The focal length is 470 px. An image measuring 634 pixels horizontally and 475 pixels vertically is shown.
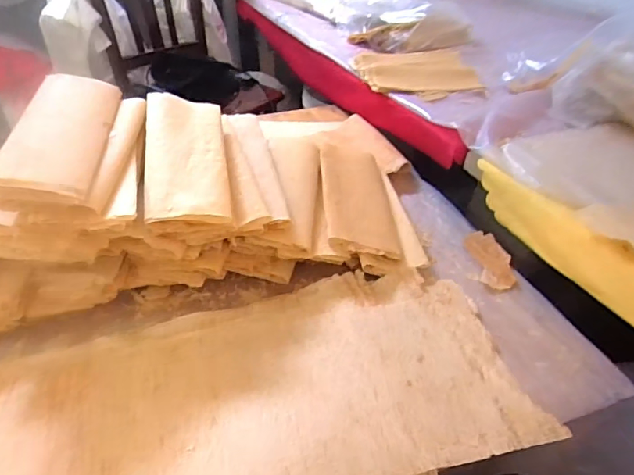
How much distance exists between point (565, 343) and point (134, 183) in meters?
0.617

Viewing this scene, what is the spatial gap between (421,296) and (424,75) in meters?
0.616

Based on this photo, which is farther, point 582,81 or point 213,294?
point 582,81

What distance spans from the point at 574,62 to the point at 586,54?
2.4 cm

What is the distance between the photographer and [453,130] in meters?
0.859

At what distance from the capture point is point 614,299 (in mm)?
612

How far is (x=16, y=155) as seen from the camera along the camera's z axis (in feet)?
1.837

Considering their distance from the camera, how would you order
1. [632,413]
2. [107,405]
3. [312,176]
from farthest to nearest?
1. [312,176]
2. [632,413]
3. [107,405]

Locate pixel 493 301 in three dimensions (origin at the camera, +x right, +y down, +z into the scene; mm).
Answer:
(269, 98, 714)

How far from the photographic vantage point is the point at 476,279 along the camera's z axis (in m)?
0.750

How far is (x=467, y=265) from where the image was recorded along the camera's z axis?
2.538 feet

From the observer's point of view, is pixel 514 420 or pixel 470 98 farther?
pixel 470 98

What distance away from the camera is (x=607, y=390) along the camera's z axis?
0.587 metres

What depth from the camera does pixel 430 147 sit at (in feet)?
3.022

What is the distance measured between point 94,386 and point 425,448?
393mm

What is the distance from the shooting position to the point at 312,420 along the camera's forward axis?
1.760 feet

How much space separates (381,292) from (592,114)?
0.575 m

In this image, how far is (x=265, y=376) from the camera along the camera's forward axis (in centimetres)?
57.9

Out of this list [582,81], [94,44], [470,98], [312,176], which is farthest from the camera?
[94,44]

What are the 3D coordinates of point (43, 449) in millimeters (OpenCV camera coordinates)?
(-294, 228, 505)

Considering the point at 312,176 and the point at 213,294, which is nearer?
the point at 213,294

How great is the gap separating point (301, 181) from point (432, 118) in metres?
0.327

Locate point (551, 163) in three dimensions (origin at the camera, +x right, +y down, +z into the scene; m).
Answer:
(0.386, -0.122, 0.773)
